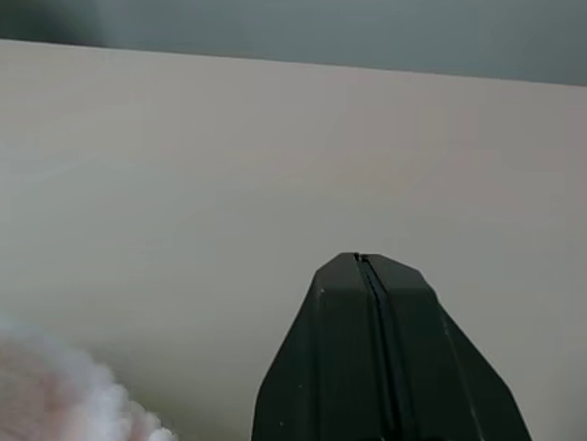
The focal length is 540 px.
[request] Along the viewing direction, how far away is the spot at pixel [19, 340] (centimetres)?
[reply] 12.9 cm
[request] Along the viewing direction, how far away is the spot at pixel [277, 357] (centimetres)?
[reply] 7.1 cm
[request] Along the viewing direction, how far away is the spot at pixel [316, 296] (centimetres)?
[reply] 7.5 cm
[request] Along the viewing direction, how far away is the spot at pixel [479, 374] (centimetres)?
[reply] 6.5 cm
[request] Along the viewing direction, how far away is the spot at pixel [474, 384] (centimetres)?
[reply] 6.4 cm
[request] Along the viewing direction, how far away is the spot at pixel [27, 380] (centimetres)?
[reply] 12.4 cm
